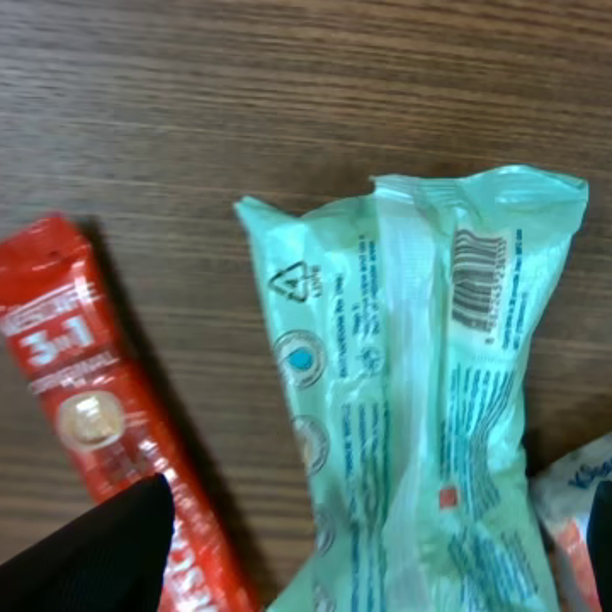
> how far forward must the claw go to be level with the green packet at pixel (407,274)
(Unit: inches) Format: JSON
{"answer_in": 1.7}
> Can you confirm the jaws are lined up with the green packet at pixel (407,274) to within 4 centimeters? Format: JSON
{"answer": true}
